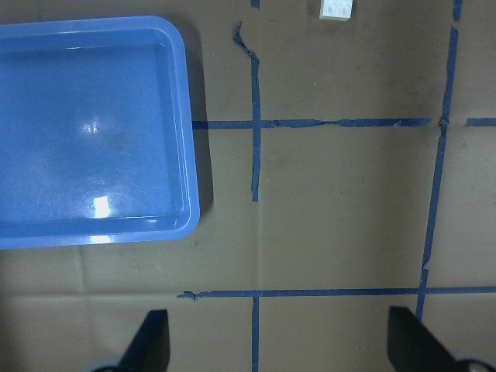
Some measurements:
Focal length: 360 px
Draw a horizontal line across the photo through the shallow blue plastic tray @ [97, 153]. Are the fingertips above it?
No.
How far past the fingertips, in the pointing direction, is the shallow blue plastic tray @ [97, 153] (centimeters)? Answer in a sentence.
To be level with the shallow blue plastic tray @ [97, 153], the gripper must still advance 30.9 centimeters.
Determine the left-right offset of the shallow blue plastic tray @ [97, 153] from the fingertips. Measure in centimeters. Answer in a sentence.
The left/right gap between the gripper fingers and the shallow blue plastic tray @ [97, 153] measures 20.8 centimeters to the left.
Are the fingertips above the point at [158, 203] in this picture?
No.
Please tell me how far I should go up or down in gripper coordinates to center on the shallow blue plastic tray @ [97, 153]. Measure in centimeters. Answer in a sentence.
In the gripper's frame, the vertical correction needed to align with the shallow blue plastic tray @ [97, 153] is 6.6 centimeters up.
